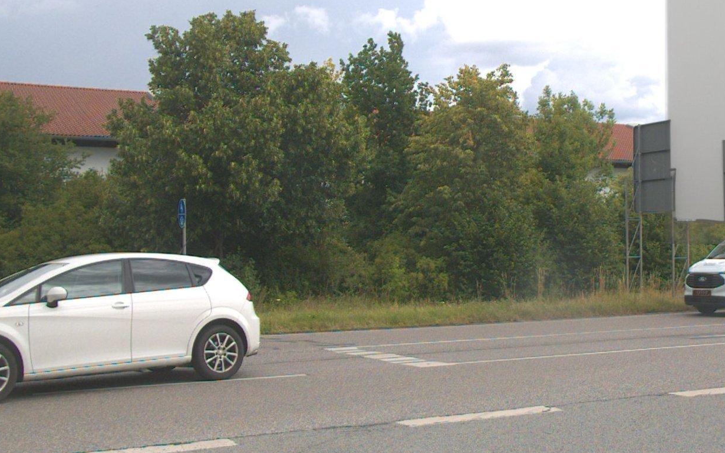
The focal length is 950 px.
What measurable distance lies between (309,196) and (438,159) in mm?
4803

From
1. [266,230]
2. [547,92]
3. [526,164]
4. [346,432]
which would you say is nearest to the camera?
[346,432]

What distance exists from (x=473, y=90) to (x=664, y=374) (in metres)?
21.8

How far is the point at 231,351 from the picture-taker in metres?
11.4

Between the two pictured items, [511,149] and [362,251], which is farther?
[362,251]

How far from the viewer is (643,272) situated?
32.6 m

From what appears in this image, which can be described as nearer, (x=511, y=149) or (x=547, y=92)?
(x=511, y=149)

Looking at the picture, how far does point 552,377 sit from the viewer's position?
1055 centimetres

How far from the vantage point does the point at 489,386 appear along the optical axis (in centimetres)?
986

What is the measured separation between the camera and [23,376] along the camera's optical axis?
9.86m

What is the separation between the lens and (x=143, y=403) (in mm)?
9441

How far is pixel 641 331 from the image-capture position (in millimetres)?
16676

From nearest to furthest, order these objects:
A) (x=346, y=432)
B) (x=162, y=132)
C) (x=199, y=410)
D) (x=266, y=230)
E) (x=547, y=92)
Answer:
1. (x=346, y=432)
2. (x=199, y=410)
3. (x=162, y=132)
4. (x=266, y=230)
5. (x=547, y=92)

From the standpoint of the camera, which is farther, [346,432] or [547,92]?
[547,92]

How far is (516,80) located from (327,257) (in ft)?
27.6

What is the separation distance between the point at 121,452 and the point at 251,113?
19841 mm

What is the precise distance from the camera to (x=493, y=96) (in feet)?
101

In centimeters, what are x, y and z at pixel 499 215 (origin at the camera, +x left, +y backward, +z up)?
(-430, -2967, 33)

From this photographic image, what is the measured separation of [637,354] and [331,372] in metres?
4.29

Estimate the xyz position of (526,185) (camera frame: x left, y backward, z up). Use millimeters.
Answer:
(-6083, -34996, 1434)

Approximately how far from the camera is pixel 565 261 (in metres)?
31.0

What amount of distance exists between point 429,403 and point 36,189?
26.7m

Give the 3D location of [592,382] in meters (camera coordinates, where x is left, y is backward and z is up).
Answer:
(-2.47, -10.08, -1.60)
